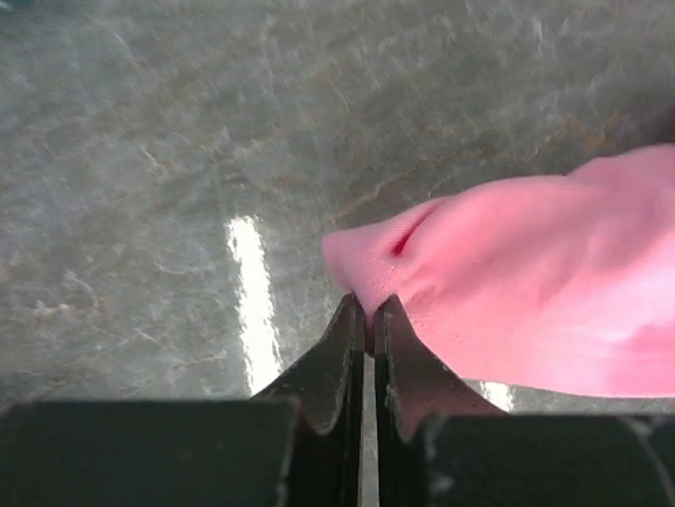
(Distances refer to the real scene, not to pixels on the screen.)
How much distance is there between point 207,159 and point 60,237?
98 millimetres

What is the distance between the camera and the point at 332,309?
335mm

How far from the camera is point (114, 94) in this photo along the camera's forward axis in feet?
1.046

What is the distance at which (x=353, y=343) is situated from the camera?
0.105 m

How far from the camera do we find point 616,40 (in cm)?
32.1

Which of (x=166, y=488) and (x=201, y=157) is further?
(x=201, y=157)

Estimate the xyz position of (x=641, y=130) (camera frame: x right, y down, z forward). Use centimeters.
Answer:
(19.6, -7.9, 32.7)

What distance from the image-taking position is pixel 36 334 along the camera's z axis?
0.333m

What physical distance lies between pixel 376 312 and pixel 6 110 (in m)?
0.293

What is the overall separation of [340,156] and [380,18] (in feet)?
0.284

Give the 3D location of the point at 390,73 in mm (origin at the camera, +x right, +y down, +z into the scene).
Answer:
(32, -110, 321)

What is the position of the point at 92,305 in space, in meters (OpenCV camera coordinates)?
(-0.146, 0.031, 0.332)

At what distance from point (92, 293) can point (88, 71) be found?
0.130 metres

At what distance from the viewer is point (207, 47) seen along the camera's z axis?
317 mm

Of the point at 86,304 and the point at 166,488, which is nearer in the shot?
the point at 166,488

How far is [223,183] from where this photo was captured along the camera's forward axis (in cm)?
32.6

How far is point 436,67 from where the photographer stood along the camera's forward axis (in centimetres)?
32.1

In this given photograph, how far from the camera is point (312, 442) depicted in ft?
0.148

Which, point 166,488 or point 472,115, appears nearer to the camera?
point 166,488

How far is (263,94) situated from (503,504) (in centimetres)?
31.5

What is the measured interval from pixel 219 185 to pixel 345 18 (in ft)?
0.411
